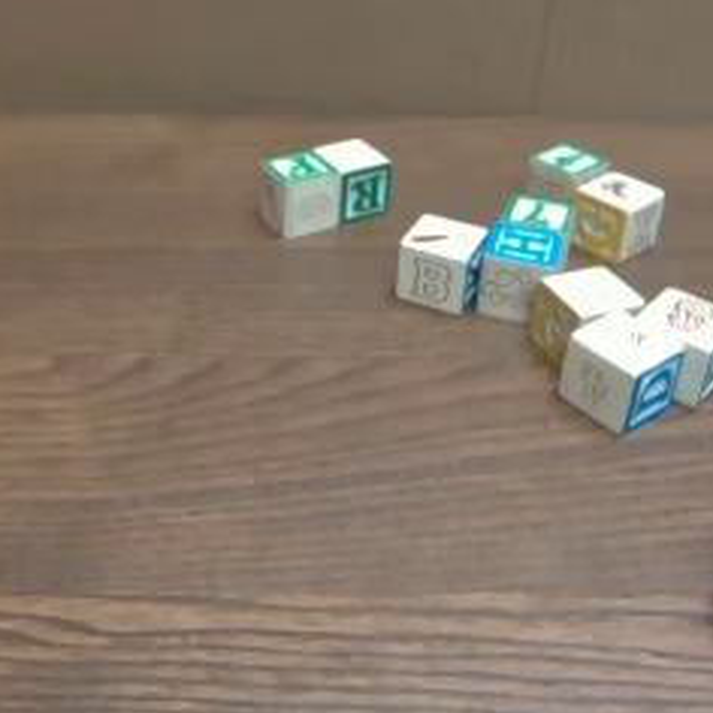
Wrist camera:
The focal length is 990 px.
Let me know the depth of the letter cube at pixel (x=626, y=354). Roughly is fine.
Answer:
35 centimeters.
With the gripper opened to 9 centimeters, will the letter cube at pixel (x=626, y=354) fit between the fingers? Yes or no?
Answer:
Yes.
